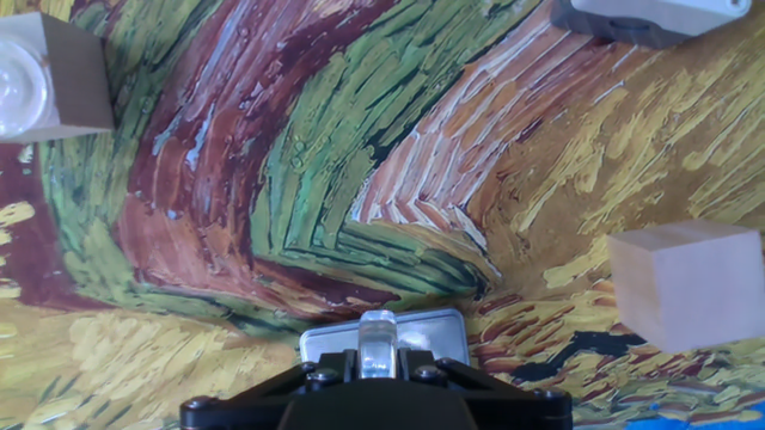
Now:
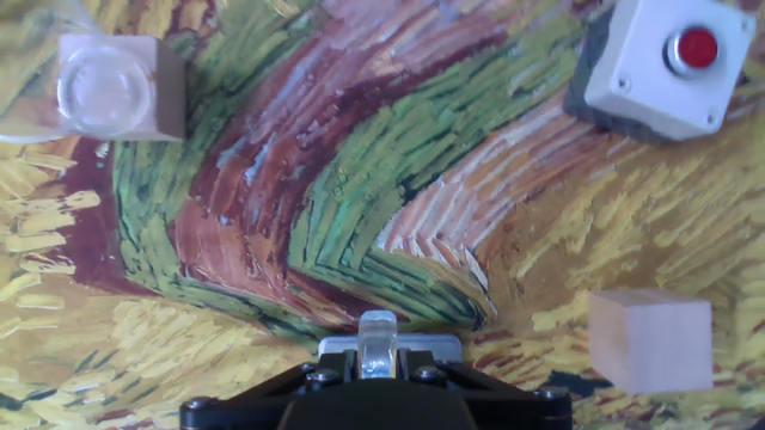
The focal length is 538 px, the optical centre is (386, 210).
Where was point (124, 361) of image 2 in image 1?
[90, 384]
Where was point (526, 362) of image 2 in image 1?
[543, 326]
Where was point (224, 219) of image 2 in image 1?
[172, 212]
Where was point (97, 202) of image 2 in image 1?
[31, 213]
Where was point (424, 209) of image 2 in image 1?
[401, 168]
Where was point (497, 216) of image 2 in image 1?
[488, 164]
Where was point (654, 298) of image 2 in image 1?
[687, 235]
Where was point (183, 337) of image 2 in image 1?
[149, 350]
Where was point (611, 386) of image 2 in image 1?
[645, 343]
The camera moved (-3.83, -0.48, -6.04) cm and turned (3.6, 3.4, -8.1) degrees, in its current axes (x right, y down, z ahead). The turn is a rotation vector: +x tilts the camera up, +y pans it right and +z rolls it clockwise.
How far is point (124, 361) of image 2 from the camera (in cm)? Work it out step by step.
Match in image 1: (90, 384)
Lens distortion: small
Without the rotation = (90, 384) rotated by (-3.6, -3.4, 8.1) degrees = (15, 381)
Shift in x = 15 - 124 = -109 px
Pixels from centre = 15 - 386 = -371 px
Depth = (focal length × move right - pixels from centre × move ahead) / shift = (538 × (-3.83) - (-371) × (-6.04)) / (-109) = (-2060.54 - 2240.84) / (-109) = -4301.38 / (-109) = 39.5 cm
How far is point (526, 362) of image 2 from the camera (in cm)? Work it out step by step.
Match in image 1: (543, 326)
Lens distortion: small
Without the rotation = (543, 326) rotated by (-3.6, -3.4, 8.1) degrees = (491, 379)
Shift in x = 491 - 526 = -35 px
Pixels from centre = 491 - 386 = 105 px
Depth = (focal length × move right - pixels from centre × move ahead) / shift = (538 × (-3.83) - 105 × (-6.04)) / (-35) = (-2060.54 - (-634.2)) / (-35) = -1426.34 / (-35) = 40.8 cm
